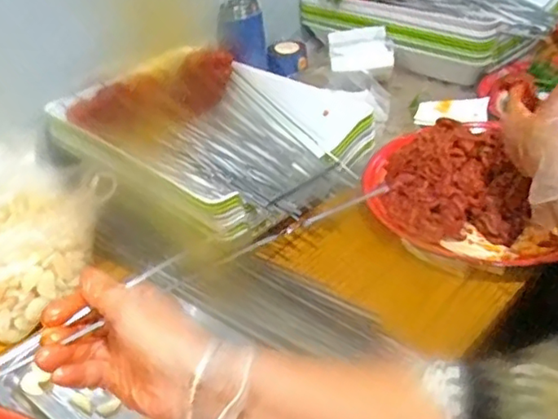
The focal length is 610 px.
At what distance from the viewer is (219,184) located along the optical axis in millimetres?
724

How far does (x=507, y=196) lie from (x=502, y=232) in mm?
46

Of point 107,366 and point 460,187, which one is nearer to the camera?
point 107,366

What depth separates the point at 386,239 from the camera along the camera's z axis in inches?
27.85

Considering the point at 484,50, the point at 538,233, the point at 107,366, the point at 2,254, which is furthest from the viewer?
the point at 484,50

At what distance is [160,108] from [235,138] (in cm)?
11.2

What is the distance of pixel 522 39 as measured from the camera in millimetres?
1017

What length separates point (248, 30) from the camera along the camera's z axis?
3.280 ft

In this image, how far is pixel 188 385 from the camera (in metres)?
0.35

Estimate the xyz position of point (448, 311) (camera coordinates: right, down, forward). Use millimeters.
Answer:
(191, 116, 705)

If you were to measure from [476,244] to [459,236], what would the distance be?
0.02 m

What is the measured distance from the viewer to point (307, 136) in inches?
30.86

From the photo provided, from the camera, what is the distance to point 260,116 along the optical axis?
2.695ft

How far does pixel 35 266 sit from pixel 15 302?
1.57 inches

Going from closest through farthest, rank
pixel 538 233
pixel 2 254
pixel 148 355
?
pixel 148 355
pixel 2 254
pixel 538 233

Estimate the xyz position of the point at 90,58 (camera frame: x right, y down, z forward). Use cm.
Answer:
(-30.1, -24.1, 95.5)

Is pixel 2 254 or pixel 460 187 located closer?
pixel 2 254

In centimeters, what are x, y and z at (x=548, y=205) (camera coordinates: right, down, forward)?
(25.9, -0.4, 60.6)

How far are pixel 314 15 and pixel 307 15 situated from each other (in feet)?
0.06

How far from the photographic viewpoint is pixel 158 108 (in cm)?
81.0

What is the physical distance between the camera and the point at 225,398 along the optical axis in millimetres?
342

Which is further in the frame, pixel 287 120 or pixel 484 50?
pixel 484 50

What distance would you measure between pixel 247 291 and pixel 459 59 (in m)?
0.57
